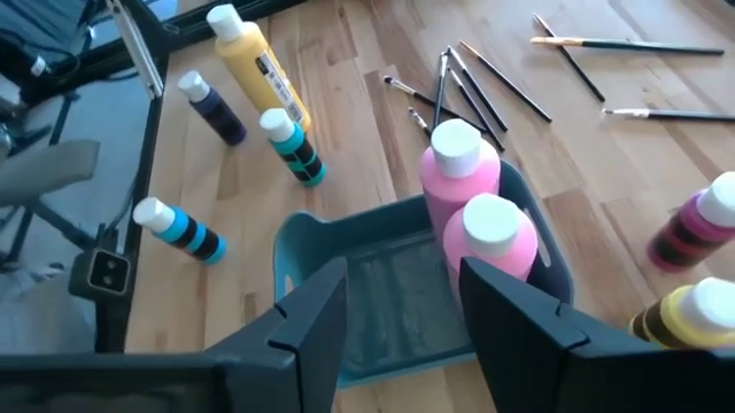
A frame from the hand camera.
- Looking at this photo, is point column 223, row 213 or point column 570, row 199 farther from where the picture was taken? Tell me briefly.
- Probably point column 223, row 213.
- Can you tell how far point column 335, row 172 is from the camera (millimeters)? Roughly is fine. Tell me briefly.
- 428 mm or so.
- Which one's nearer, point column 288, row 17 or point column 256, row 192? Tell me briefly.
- I'd say point column 256, row 192.
